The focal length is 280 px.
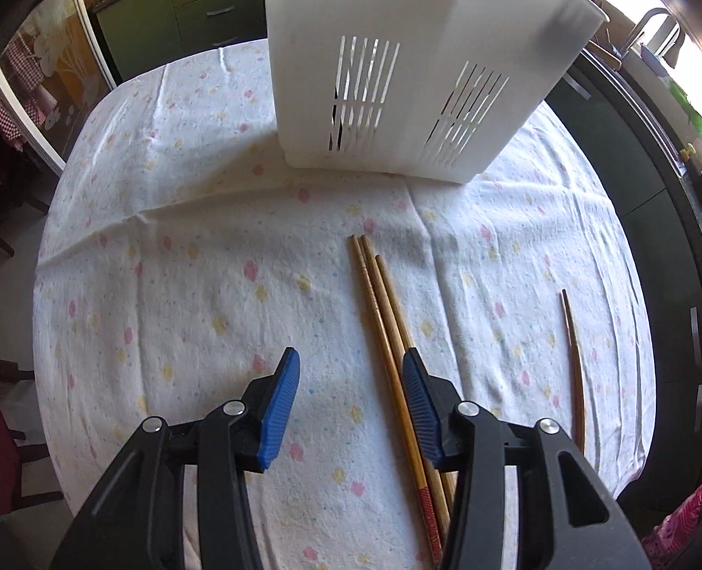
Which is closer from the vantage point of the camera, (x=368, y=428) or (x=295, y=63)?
(x=295, y=63)

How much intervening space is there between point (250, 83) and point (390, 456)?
297mm

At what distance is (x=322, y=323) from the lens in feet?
0.466

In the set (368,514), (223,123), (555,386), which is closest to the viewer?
(368,514)

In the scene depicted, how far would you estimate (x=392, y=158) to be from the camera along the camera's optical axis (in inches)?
6.21

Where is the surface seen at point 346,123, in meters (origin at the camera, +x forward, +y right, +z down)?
(0.129, -0.002, -0.084)

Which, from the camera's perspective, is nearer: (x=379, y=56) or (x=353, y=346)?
(x=379, y=56)

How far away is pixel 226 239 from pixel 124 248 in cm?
7.6

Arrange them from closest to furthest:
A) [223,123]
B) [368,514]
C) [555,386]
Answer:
[368,514], [555,386], [223,123]

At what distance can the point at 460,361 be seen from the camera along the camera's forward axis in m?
0.145

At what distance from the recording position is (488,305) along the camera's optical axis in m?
0.157

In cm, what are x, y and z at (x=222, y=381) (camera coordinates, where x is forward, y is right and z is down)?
(12.7, -6.5, 4.9)

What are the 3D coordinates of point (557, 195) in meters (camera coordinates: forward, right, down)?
(0.195, 0.186, -0.081)

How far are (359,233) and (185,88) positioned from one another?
0.751 feet

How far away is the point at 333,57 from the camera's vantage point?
3.48 inches

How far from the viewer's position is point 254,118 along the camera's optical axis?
0.178 meters

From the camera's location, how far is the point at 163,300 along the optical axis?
0.437ft

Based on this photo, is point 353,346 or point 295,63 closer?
point 295,63

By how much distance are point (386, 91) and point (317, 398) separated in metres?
0.151

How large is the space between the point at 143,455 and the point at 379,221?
0.512ft

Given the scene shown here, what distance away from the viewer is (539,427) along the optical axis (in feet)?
0.206

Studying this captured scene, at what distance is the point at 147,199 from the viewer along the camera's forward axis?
148 mm

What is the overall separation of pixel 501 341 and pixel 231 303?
0.157 meters
